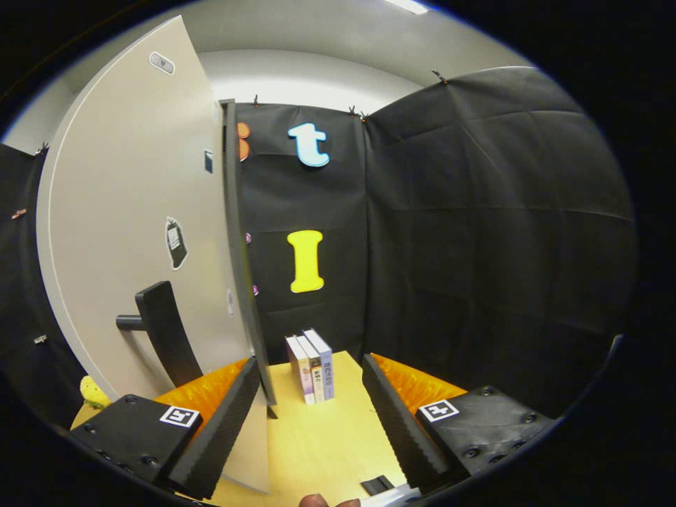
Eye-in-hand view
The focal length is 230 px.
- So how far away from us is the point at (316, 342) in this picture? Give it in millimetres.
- 597 mm.
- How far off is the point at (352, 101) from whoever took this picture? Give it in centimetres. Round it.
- 105 cm.
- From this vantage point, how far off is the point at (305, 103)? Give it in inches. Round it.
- 37 in.
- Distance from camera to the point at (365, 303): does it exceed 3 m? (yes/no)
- No.
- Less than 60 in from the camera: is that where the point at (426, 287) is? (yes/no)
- Yes.
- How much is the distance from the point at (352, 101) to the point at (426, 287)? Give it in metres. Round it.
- 1.20 m.
